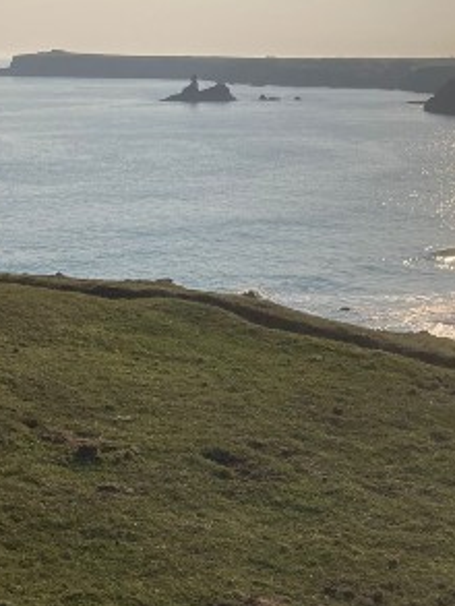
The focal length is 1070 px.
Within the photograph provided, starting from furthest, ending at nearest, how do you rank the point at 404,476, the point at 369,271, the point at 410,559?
the point at 369,271, the point at 404,476, the point at 410,559

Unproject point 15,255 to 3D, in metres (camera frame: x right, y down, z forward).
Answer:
(-13.44, -2.92, 69.44)

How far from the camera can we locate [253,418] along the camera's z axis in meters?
21.5

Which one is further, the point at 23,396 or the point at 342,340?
the point at 342,340

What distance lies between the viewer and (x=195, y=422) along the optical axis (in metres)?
20.9

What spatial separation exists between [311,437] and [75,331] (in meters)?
7.94

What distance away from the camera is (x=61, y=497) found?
16612 mm

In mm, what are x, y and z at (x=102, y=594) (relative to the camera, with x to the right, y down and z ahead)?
(-1645, 3811, 13775)

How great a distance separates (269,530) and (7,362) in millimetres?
8712

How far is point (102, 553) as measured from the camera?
15.0 meters

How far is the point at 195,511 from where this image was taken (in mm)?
16821

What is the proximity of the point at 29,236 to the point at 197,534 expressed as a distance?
208 feet

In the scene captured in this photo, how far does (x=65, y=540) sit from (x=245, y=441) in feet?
18.4

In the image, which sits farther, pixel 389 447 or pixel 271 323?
pixel 271 323

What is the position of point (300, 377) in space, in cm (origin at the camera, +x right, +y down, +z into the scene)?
(170, 173, 2481)

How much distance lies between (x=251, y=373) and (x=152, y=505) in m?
8.31

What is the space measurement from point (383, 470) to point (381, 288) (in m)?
45.7

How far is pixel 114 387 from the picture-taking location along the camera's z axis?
2249 centimetres

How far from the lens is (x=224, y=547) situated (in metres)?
15.7

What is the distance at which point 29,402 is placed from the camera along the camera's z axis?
20764 mm

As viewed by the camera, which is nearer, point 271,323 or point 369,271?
point 271,323

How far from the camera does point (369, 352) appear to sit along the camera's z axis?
90.4ft

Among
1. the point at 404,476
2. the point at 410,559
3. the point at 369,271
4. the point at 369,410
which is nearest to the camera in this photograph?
the point at 410,559
